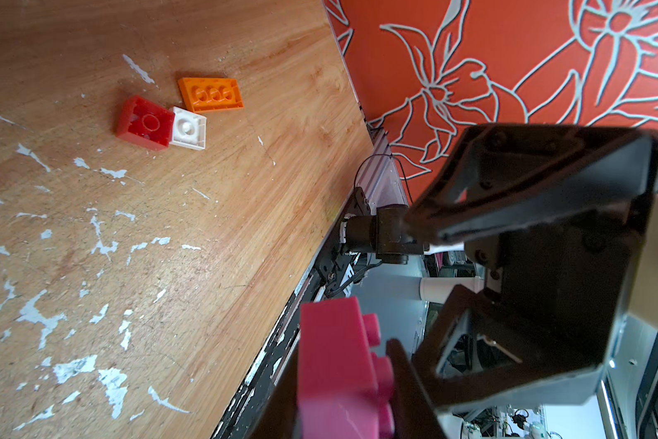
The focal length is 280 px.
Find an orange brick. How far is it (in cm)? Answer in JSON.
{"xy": [207, 93], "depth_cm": 29.2}
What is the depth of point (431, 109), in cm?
63.0
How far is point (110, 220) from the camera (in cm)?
22.1
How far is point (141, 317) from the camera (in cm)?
23.4
